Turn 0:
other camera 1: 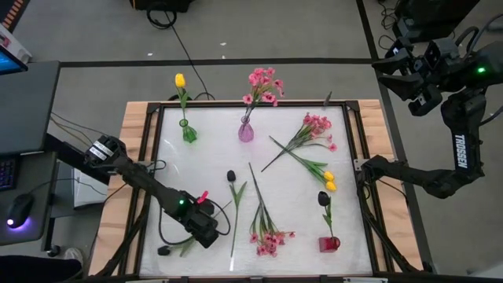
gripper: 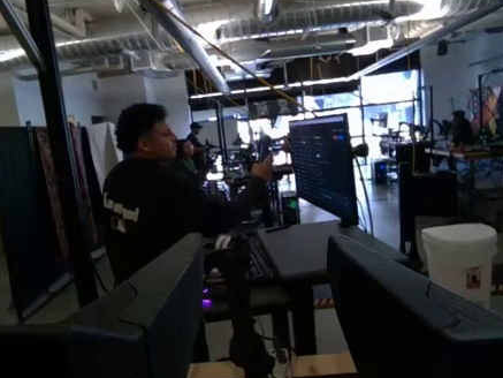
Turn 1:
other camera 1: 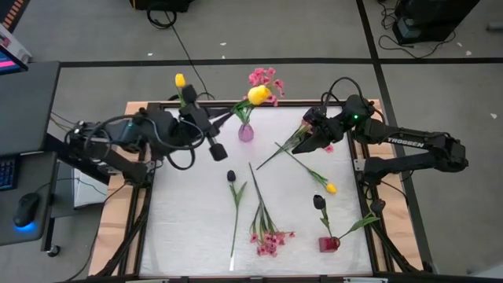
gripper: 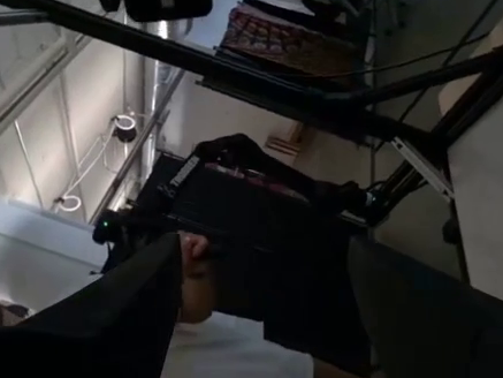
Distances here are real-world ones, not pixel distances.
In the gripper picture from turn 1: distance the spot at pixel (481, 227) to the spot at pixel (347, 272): 2.2 m
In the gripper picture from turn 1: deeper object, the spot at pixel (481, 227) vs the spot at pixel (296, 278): the spot at pixel (296, 278)
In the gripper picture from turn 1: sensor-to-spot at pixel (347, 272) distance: 2.7 m
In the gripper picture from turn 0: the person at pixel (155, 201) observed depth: 1.3 m
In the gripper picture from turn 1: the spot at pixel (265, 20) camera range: 4.0 m
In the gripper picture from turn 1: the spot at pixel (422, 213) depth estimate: 2.5 m
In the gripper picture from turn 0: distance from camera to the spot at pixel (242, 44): 5.4 m
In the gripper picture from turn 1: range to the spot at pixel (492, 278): 0.5 m
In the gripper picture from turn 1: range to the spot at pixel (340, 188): 0.9 m
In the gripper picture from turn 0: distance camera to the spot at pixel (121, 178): 1.4 m
